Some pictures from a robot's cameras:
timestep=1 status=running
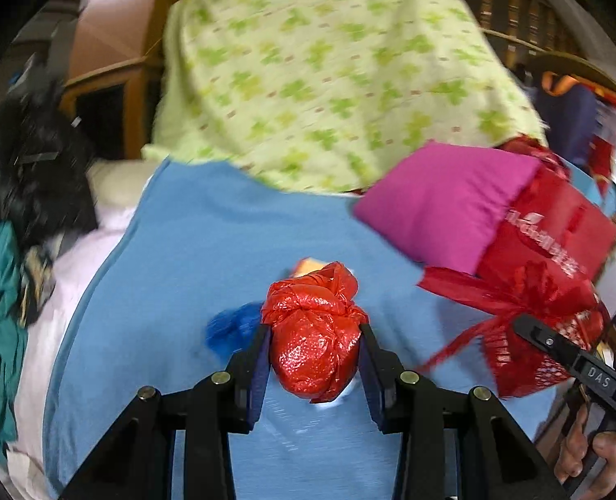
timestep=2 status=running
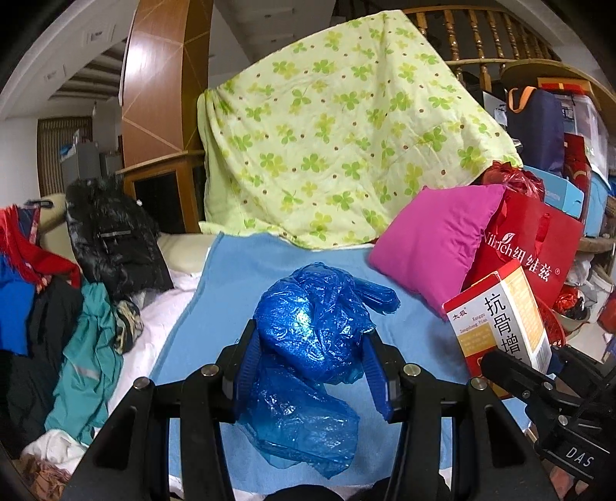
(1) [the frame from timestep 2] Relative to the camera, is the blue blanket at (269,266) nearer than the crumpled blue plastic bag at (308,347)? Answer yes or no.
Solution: No
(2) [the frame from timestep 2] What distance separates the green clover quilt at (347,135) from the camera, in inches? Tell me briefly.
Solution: It's 40.6 inches away.
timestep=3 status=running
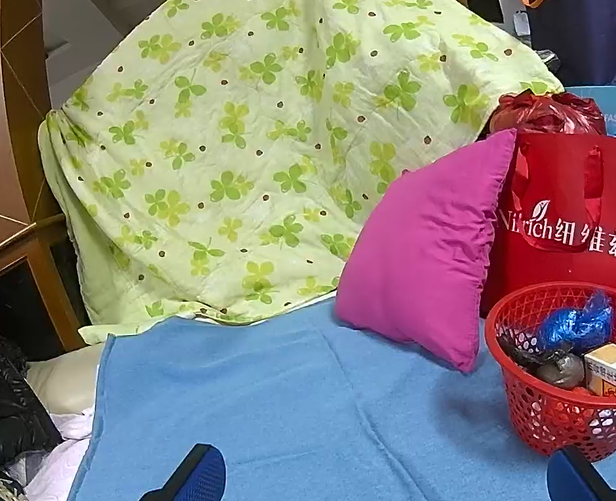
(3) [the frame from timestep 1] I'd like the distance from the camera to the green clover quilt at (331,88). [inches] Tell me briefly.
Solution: Roughly 34.1 inches.
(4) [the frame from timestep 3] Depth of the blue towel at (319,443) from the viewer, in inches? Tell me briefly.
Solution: Maybe 19.3 inches.
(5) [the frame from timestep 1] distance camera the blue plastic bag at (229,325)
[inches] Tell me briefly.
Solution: Somewhere near 10.7 inches.
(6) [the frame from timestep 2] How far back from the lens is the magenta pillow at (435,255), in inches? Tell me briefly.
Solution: 21.3 inches from the camera.
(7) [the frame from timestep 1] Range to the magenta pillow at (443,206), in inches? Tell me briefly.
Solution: It's about 18.2 inches away.
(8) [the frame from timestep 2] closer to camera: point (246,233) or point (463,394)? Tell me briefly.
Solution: That's point (463,394).
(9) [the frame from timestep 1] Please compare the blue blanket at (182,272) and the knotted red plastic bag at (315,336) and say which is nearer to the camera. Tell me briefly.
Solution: Looks like the knotted red plastic bag.
